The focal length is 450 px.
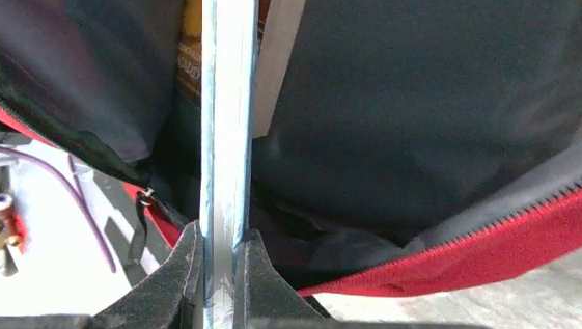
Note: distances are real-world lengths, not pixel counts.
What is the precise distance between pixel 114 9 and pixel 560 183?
9.15 inches

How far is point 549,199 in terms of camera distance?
0.15 meters

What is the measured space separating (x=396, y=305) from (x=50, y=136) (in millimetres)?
216

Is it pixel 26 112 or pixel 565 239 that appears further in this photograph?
pixel 26 112

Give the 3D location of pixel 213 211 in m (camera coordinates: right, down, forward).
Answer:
(-0.022, 0.013, 0.123)

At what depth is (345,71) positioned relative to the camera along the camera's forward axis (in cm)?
25.4

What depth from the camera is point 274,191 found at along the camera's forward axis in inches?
12.09

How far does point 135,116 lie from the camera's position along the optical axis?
0.937 feet

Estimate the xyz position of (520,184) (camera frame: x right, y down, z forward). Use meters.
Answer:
(0.090, 0.008, 0.188)

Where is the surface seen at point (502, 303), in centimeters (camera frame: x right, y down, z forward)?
(10.3, 6.9, 23.1)

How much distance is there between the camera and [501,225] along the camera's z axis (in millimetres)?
159

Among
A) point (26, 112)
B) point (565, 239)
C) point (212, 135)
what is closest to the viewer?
point (212, 135)

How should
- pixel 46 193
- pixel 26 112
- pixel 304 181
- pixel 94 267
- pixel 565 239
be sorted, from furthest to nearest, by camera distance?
1. pixel 46 193
2. pixel 94 267
3. pixel 304 181
4. pixel 26 112
5. pixel 565 239

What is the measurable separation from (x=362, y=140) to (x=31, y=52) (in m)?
0.18

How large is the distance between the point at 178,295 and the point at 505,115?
16.7cm

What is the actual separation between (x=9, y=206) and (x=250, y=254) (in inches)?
37.24

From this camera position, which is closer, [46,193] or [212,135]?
[212,135]

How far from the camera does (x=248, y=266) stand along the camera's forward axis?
103 mm

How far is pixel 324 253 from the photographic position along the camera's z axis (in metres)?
0.24

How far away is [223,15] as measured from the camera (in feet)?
0.34

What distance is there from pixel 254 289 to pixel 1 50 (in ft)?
0.60

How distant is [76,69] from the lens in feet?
0.77
